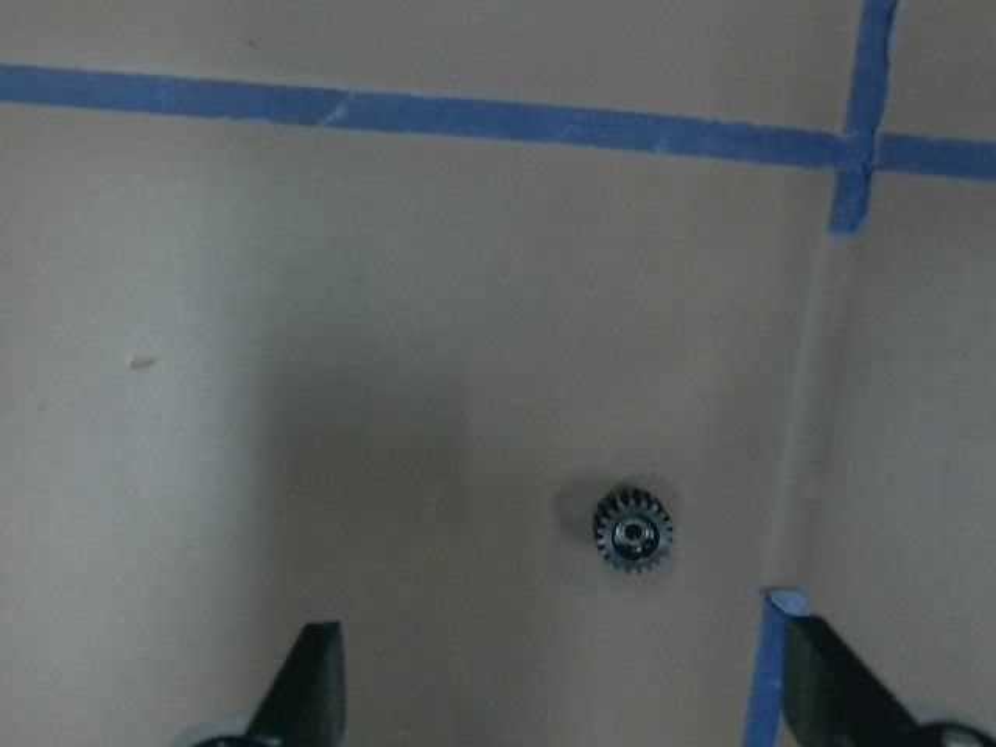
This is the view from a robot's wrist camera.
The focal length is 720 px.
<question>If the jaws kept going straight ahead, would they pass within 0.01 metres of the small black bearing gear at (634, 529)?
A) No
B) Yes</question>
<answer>A</answer>
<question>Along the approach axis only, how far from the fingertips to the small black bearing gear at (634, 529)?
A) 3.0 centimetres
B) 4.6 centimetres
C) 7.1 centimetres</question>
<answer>B</answer>
